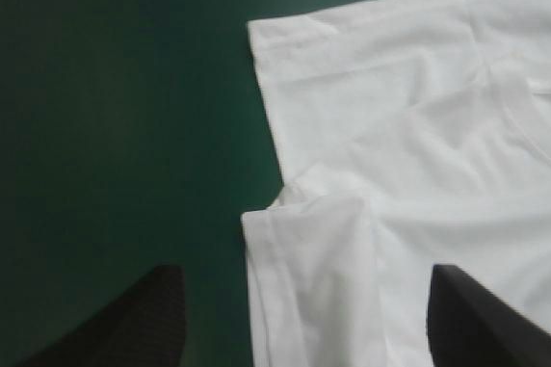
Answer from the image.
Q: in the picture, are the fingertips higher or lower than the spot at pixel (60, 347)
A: Higher.
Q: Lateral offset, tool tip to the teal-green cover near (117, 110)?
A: Left by 13.8 centimetres.
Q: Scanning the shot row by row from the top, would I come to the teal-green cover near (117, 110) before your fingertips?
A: Yes.
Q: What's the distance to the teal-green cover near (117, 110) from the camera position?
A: 35.5 centimetres.
